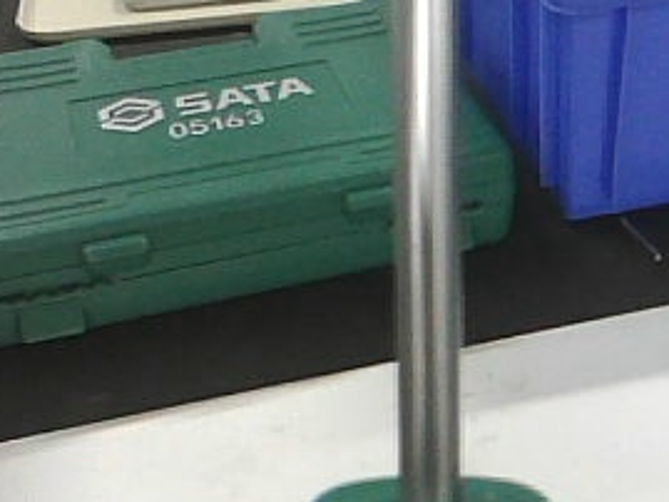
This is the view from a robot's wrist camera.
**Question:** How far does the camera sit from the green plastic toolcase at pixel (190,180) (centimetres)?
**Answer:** Close to 75.4 centimetres.

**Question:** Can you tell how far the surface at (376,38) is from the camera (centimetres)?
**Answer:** About 89.0 centimetres from the camera.

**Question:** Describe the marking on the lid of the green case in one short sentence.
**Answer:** The lid has a light-coloured hexagonal logo beside the word SATA, with the number 05163 below it.

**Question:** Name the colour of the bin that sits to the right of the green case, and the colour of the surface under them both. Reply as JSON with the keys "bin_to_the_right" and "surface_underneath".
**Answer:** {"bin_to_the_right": "blue", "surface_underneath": "black"}

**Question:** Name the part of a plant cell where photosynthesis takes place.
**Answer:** The chloroplast

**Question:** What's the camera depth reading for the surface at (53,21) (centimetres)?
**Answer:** Somewhere near 111.5 centimetres.

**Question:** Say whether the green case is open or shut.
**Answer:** Shut

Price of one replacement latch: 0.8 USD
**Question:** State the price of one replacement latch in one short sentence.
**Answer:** One replacement latch costs 0.8 USD.

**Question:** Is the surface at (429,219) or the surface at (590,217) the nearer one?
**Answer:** Going with the surface at (429,219).

